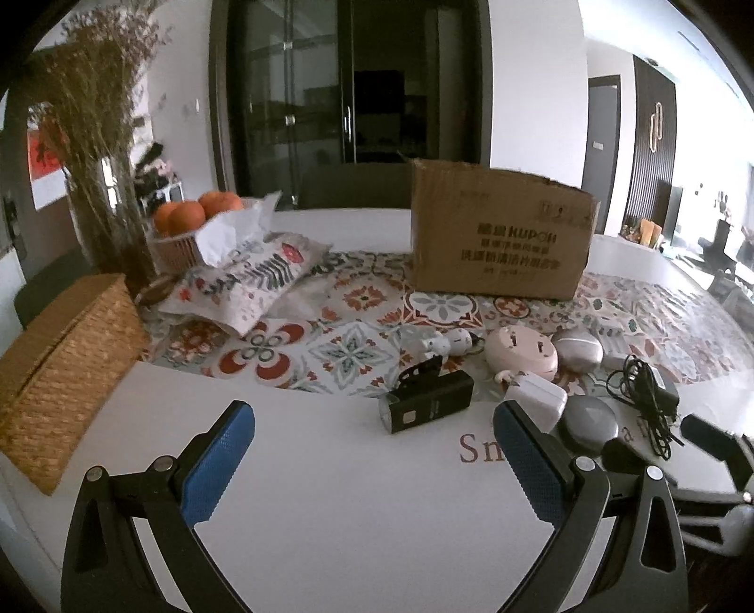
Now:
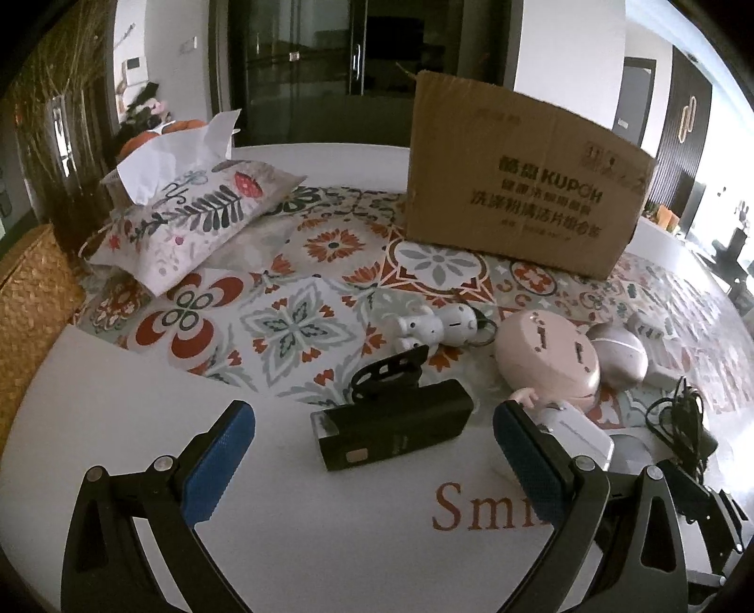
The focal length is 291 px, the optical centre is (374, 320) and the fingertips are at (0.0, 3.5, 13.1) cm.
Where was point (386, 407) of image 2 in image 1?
[422, 386]
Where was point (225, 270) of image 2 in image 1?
[285, 319]
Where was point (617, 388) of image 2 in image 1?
[580, 371]
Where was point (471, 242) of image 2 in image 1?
[463, 287]
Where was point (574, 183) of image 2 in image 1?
[533, 232]
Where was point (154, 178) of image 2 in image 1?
[221, 246]
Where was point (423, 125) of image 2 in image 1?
[424, 209]
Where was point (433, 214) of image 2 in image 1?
[434, 271]
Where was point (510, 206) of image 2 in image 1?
[488, 257]
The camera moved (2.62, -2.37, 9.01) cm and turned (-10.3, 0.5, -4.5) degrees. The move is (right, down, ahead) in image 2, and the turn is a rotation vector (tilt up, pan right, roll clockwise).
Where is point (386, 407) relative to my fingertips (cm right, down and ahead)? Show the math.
In image 1: (422, 386)
Lens distortion: small
Without the rotation = (422, 386) rotated by (10.3, -0.5, 4.5) degrees = (415, 336)
Disparity in y = 336 - 407 = -71 px
Pixels from centre = 336 - 320 = 16 px
Depth = (focal length × move down - pixels from centre × move ahead) / disparity = (291 × (-2.37) - 16 × 9.01) / (-71) = (-689.67 - 144.16) / (-71) = -833.83 / (-71) = 11.7 cm
Right of the camera = (x - centre x) × depth / focal length = (386 - 374) × 11.7 / 291 = 0.5 cm
Down from the camera = (y - centre y) × depth / focal length = (407 - 320) × 11.7 / 291 = 3.5 cm
From the fingertips = (right, down, depth) - fingertips = (0.5, 3.5, 11.7) - (0.0, 3.5, 13.1) = (0.5, 0.0, -1.4) cm
Would closing now pinch that exact spot? yes
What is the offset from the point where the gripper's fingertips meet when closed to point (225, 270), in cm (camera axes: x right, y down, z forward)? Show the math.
In image 1: (285, 319)
Lens distortion: too large to triangulate
Depth ≈ 22.0 cm
Right of the camera ≈ -12.6 cm
Down from the camera ≈ -4.3 cm
From the fingertips = (right, down, depth) - fingertips = (-12.6, -4.3, 22.0) - (0.0, 3.5, 13.1) = (-12.6, -7.8, 8.9) cm
Would closing now pinch that exact spot? no
